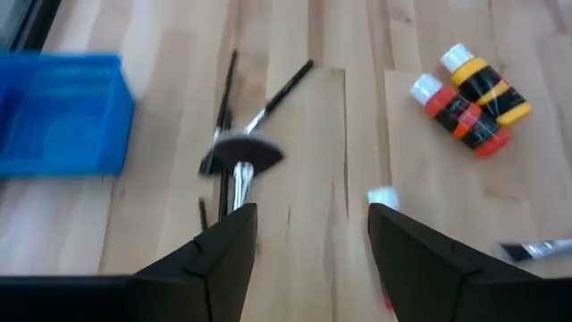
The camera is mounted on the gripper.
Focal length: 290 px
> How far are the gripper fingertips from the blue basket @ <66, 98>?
Close to 33.5 centimetres.
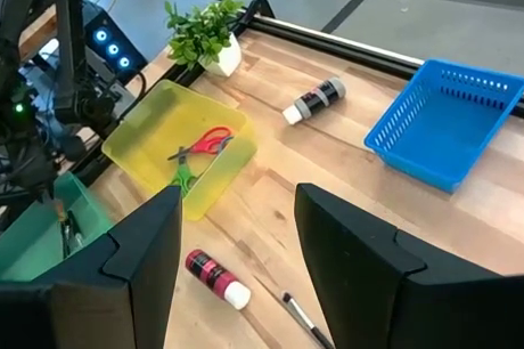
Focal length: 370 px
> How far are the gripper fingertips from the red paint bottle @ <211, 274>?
Close to 40.3 centimetres.
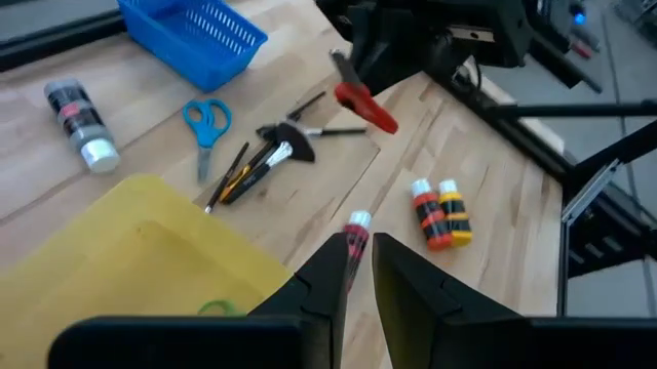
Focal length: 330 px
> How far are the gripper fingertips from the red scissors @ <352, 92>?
Close to 17.4 centimetres.
